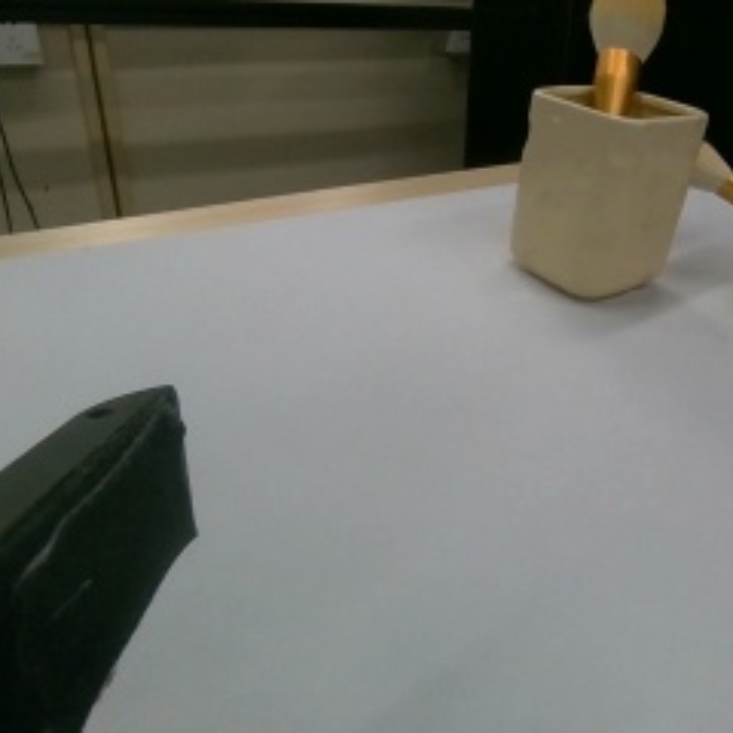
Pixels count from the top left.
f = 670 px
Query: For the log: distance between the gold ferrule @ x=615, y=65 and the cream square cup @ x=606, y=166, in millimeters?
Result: 71 mm
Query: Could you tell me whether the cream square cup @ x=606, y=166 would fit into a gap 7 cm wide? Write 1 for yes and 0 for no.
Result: 0
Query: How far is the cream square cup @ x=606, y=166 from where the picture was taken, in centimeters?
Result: 35.7 cm
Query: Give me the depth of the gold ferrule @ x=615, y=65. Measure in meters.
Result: 0.381 m
